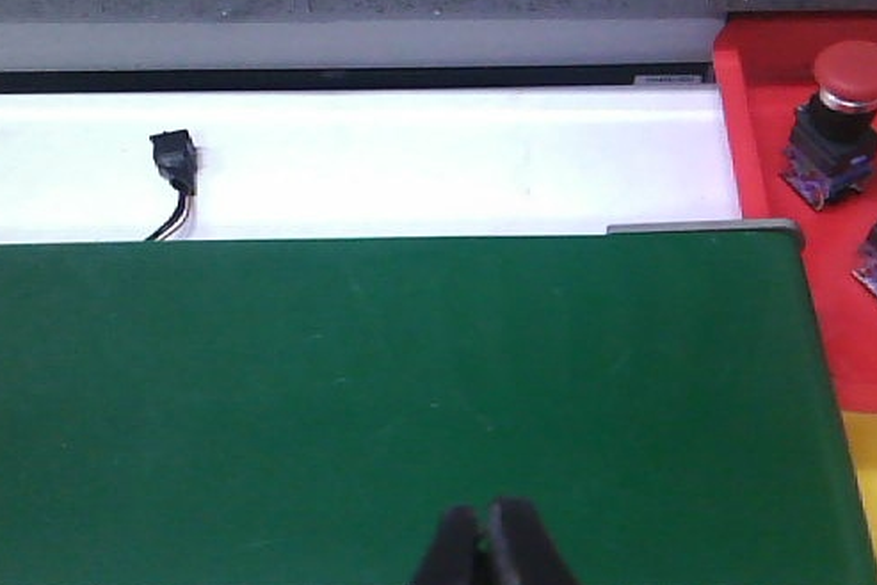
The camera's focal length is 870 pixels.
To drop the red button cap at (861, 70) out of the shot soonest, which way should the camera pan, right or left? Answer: left
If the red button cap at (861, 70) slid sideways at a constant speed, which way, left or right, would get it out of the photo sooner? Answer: right
